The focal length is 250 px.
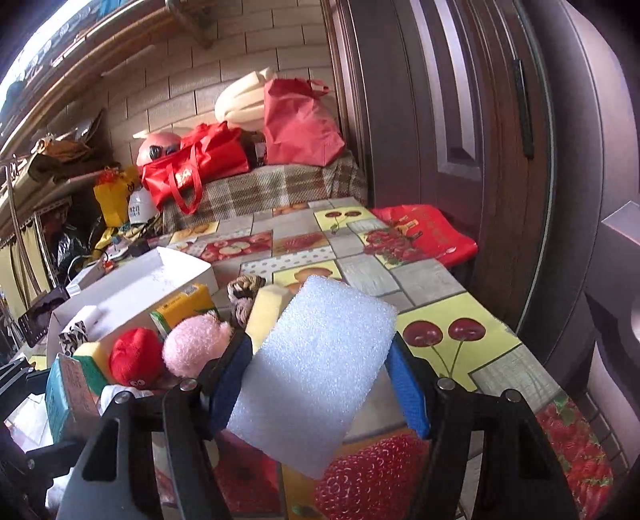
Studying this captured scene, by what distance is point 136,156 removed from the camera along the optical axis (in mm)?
906

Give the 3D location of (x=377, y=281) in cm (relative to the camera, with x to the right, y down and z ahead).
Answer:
(7.7, 1.3, 30.7)

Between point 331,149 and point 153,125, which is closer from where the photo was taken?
point 331,149

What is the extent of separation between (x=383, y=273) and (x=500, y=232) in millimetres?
205

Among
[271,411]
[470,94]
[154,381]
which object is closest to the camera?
[271,411]

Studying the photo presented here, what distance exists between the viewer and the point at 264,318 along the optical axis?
0.196 meters

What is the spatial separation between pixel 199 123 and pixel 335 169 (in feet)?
2.407

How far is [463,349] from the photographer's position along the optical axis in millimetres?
187

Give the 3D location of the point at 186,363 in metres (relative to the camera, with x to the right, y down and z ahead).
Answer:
(-0.116, 0.081, 0.187)

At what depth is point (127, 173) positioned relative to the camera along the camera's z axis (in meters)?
0.827

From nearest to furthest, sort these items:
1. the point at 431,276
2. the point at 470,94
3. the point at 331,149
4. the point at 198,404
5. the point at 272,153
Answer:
the point at 198,404 → the point at 431,276 → the point at 470,94 → the point at 331,149 → the point at 272,153

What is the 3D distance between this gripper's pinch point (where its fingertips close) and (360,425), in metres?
0.082

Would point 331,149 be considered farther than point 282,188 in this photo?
No

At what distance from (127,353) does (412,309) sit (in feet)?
0.972

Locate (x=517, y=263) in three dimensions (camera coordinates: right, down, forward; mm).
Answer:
(293, -12, 275)

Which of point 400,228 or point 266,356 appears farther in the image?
point 400,228

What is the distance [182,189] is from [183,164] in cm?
8.8

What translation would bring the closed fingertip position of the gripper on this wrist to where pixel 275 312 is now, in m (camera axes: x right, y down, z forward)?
(-0.034, -0.004, 0.066)

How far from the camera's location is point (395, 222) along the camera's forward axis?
2.409ft

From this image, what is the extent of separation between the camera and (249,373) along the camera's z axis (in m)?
0.099

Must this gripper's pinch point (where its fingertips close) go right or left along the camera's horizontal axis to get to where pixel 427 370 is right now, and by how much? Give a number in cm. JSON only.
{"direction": "right", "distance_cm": 4.0}

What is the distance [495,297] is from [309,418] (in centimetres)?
39.2

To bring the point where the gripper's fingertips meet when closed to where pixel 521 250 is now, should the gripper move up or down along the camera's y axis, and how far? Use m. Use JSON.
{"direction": "up", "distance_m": 0.067}

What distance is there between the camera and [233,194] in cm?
76.5

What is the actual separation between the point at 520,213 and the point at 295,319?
13.33 inches

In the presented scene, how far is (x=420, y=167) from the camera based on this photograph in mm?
742

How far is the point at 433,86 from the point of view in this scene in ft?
1.677
